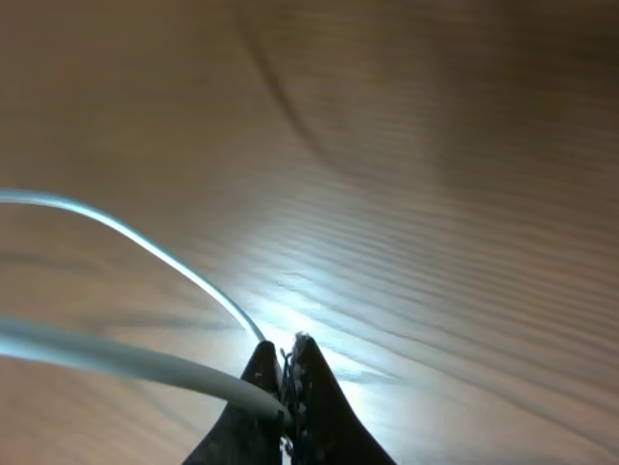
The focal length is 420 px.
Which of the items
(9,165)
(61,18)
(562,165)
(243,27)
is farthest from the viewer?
(9,165)

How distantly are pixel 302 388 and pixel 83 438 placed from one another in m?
0.26

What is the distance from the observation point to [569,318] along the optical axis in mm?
183

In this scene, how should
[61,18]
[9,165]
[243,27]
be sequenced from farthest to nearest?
[9,165] → [61,18] → [243,27]

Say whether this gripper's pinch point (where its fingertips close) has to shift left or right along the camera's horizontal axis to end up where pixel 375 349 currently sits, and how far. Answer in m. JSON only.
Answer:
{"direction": "right", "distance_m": 0.040}

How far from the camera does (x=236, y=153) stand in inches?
8.14

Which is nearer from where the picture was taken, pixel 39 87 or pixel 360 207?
pixel 360 207

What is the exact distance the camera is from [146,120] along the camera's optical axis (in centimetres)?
21.6

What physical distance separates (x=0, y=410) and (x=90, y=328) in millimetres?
111

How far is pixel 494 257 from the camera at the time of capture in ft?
0.61

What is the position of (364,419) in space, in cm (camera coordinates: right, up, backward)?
(2.7, -9.3, -21.1)

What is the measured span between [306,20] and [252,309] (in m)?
0.14

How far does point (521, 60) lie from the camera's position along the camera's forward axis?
17.3 cm

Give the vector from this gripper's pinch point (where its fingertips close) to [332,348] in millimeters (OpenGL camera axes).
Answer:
(19, -23, -115)

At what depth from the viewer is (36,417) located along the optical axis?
26.7 cm

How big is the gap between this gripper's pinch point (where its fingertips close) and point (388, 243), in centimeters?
11.4

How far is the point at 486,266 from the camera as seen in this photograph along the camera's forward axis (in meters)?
0.19

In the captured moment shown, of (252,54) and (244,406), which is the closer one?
(244,406)

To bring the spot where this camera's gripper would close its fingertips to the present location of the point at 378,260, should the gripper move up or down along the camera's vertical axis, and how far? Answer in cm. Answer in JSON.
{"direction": "up", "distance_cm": 2.1}

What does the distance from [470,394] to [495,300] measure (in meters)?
0.05

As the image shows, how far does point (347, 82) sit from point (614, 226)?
0.403 ft

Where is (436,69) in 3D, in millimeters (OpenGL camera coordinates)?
(53, 69, -180)

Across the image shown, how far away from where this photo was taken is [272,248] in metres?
0.21

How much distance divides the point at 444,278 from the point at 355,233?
0.145ft

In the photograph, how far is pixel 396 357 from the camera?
0.20 m

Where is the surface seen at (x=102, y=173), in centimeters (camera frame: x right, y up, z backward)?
(-11.7, 3.3, -22.7)

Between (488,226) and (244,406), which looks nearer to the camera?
(244,406)
